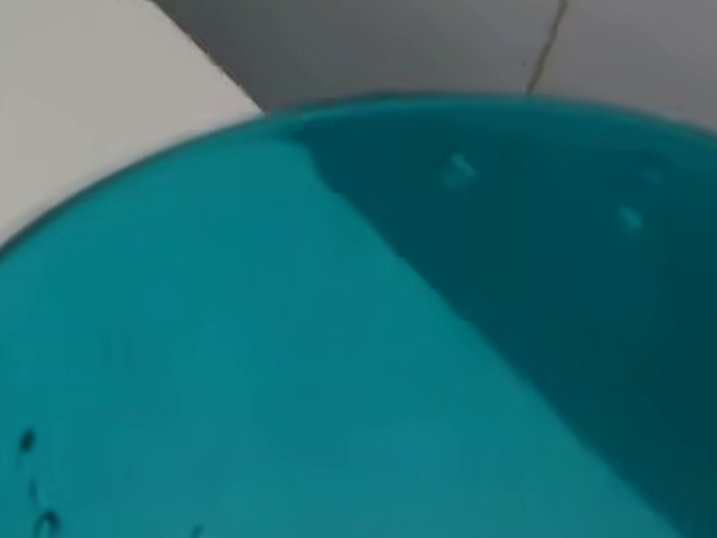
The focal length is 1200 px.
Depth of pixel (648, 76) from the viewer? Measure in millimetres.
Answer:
Roughly 504 millimetres from the viewpoint.
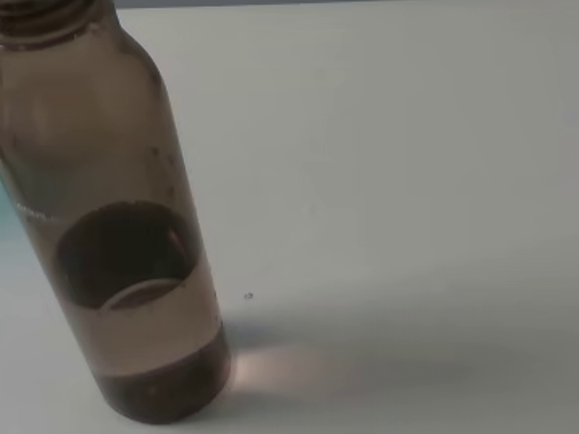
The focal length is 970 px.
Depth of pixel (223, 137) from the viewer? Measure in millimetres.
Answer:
Roughly 563 millimetres from the viewpoint.
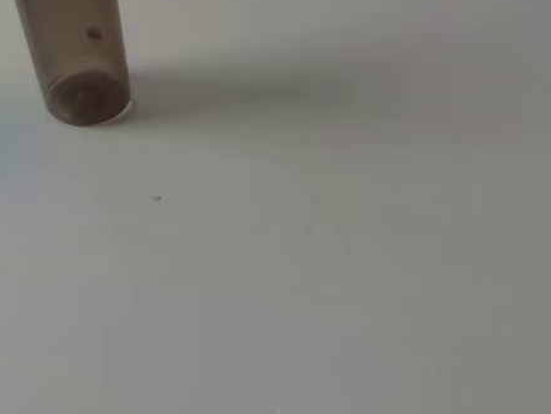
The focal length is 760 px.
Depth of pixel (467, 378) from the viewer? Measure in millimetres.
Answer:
Roughly 360 millimetres from the viewpoint.
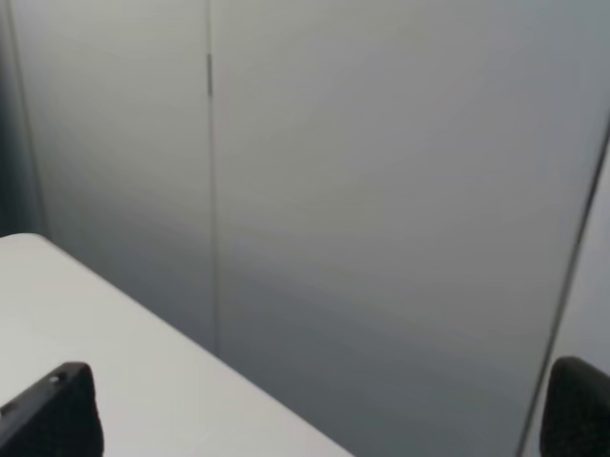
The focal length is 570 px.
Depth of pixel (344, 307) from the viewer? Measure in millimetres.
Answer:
Roughly 584 millimetres from the viewpoint.
